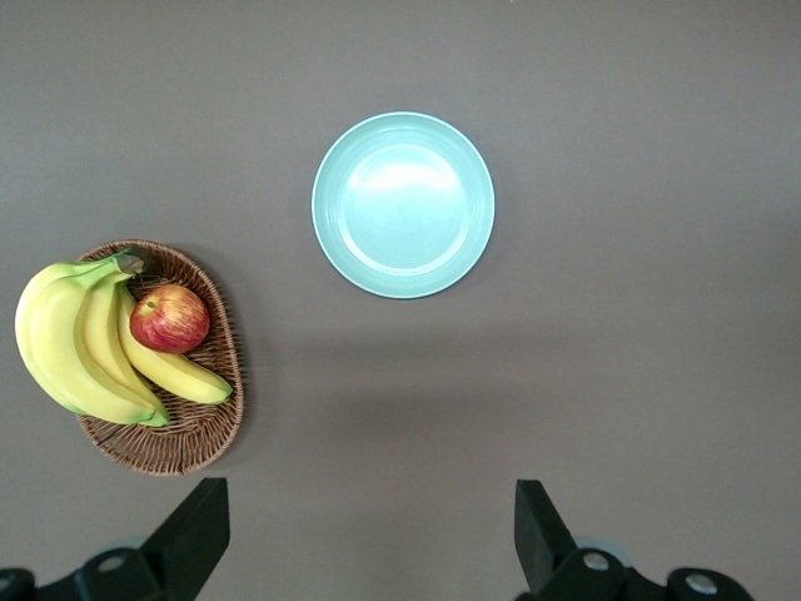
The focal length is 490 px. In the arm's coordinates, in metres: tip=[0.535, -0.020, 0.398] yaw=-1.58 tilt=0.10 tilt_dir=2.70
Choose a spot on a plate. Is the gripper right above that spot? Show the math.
Plate: at (404, 194)
Spot straight below the gripper: (410, 299)
Gap right in the picture ≈ -0.005 m
Gap up in the picture ≈ 0.115 m
Picture right, in the arm's axes = (cos(yaw), sin(yaw)) = (cos(-1.58), sin(-1.58)) = (-0.009, -1.000)
Picture up, in the arm's axes = (-sin(yaw), cos(yaw)) = (1.000, -0.009)
Move = gap right · picture right + gap up · picture up = -0.005 · (-0.009, -1.000) + 0.115 · (1.000, -0.009) = (0.115, 0.004) m
New position = tip + move = (0.535, -0.020) + (0.115, 0.004) = (0.650, -0.016) m
Length of the move = √(0.115² + 0.004²) = 0.115 m
Lined up (within 0.02 m)? 0.115 ≥ 0.02, so no
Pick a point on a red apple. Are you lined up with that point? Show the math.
Red apple: at (170, 319)
Spot straight below the gripper: (410, 299)
Gap right in the picture ≈ -0.246 m
Gap up in the picture ≈ -0.009 m
Picture right, in the arm's axes = (cos(yaw), sin(yaw)) = (cos(-1.58), sin(-1.58)) = (-0.009, -1.000)
Picture up, in the arm's axes = (-sin(yaw), cos(yaw)) = (1.000, -0.009)
Move = gap right · picture right + gap up · picture up = -0.246 · (-0.009, -1.000) + (-0.009) · (1.000, -0.009) = (-0.007, 0.246) m
New position = tip + move = (0.535, -0.020) + (-0.007, 0.246) = (0.528, 0.226) m
Length of the move = √((-0.007)² + 0.246²) = 0.246 m
Lined up (within 0.02 m)? 0.246 ≥ 0.02, so no
